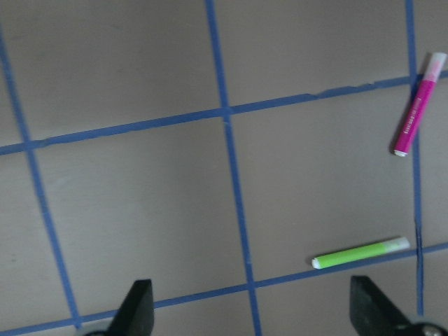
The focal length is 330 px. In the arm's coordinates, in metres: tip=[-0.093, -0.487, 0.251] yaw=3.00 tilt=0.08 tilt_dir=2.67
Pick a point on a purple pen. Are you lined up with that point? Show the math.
Purple pen: at (427, 87)
Spot straight below the gripper: (220, 186)
Offset right in the image ≈ 0.259 m
Offset up in the image ≈ 0.119 m
Image right, in the arm's axes = (cos(yaw), sin(yaw)) = (cos(3.00), sin(3.00)) = (-0.990, 0.141)
Image up, in the arm's axes = (-sin(yaw), cos(yaw)) = (-0.141, -0.990)
Move = offset right × image right + offset up × image up = 0.259 × (-0.990, 0.141) + 0.119 × (-0.141, -0.990) = (-0.273, -0.081) m
Goal = tip + move = (-0.093, -0.487) + (-0.273, -0.081) = (-0.366, -0.568) m
Distance to move = √((-0.273)² + (-0.081)²) = 0.285 m
Lined up (within 0.02 m)? 0.285 ≥ 0.02, so no
